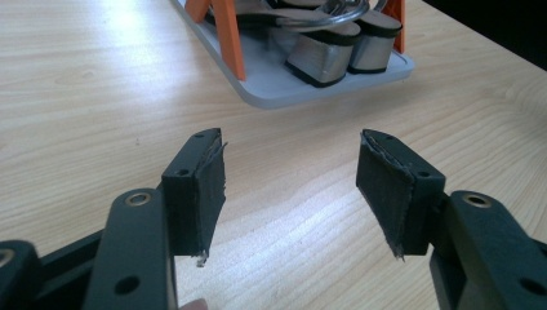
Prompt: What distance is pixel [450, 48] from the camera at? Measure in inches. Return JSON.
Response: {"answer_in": 17.6}

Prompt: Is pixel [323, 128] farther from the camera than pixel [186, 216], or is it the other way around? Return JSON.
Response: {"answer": "pixel [323, 128]"}

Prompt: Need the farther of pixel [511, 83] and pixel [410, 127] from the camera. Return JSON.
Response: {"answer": "pixel [511, 83]"}

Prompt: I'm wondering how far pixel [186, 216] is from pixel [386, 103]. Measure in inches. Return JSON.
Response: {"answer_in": 10.9}

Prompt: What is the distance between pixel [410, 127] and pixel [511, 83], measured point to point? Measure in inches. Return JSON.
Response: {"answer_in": 10.1}

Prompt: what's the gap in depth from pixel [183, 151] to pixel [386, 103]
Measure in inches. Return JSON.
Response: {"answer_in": 8.4}

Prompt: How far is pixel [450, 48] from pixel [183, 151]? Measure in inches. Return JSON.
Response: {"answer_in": 19.9}

